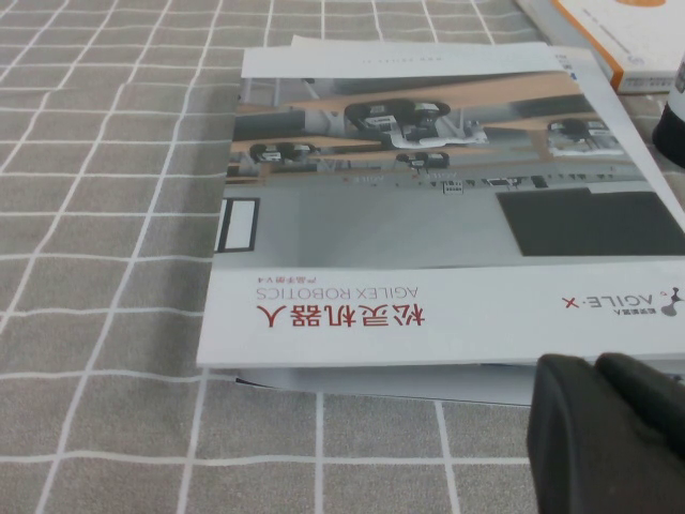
Input: If I'm looking through this camera, how far away is the point at (112, 212) in cm?
Output: 36.0
Input: The point at (229, 205) is how far from the point at (657, 35) in cm?
Output: 35.7
Input: Work out which of the point at (229, 205) and the point at (657, 35) is closer to the camera.
Output: point at (229, 205)
Input: Looking at this photo, what's the depth of the point at (138, 363) in cm?
Output: 27.9
Input: What is the distance between the camera and the point at (493, 346) in cm?
Output: 24.2
Input: depth of the point at (350, 310)
Report lengths in cm.
Output: 25.9
Input: I'm checking: the point at (194, 388) further than 21 centimetres from the camera? Yes or no?
Output: Yes.
